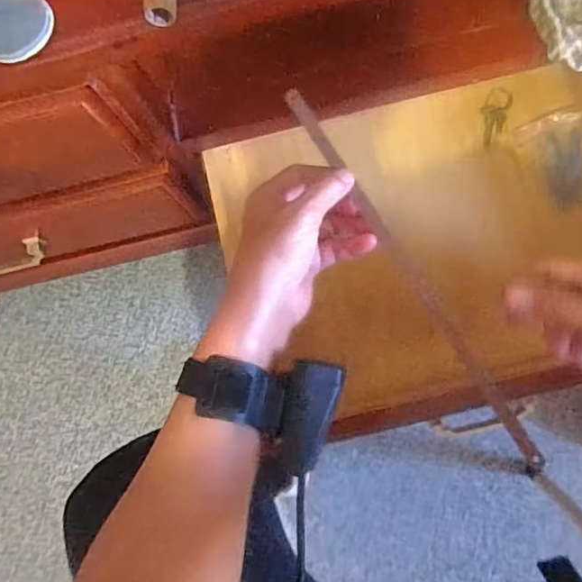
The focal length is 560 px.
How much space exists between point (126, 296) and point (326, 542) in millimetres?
481

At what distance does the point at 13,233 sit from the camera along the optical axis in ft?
2.096

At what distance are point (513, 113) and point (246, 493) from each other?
52.7cm

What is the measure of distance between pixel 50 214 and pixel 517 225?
53.1cm

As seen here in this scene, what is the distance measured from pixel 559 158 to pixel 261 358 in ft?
1.520

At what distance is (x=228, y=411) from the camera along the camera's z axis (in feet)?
1.082

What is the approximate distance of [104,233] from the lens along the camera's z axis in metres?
0.696

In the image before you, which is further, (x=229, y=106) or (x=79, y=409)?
(x=79, y=409)

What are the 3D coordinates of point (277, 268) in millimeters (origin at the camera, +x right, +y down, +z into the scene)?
(-8, -15, 350)

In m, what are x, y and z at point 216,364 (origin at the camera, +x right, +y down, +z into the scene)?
(-0.044, 0.044, 0.338)

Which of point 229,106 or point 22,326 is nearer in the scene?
point 229,106

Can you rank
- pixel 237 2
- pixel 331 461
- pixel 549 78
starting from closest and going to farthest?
pixel 237 2 → pixel 549 78 → pixel 331 461

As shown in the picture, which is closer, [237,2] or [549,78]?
[237,2]

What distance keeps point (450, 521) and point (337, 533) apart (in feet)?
0.523

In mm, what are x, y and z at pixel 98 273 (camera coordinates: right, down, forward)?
(-318, -30, 936)

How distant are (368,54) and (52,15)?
0.300 meters

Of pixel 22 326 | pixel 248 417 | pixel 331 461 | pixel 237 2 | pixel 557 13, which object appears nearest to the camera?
pixel 248 417

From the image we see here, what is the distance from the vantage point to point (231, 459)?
0.329m

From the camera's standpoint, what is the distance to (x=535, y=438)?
2.529 ft

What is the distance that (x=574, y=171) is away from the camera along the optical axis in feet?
2.008

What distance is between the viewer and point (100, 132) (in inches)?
18.67

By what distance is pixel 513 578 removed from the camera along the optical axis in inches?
29.56

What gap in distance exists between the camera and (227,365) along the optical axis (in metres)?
0.337
